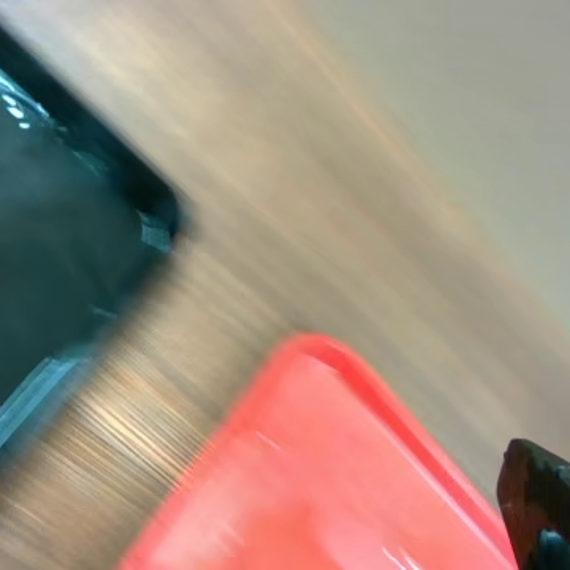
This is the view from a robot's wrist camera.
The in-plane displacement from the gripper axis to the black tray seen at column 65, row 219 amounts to 11 cm left and 3 cm down.
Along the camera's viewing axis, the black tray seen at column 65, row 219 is 31 cm out.
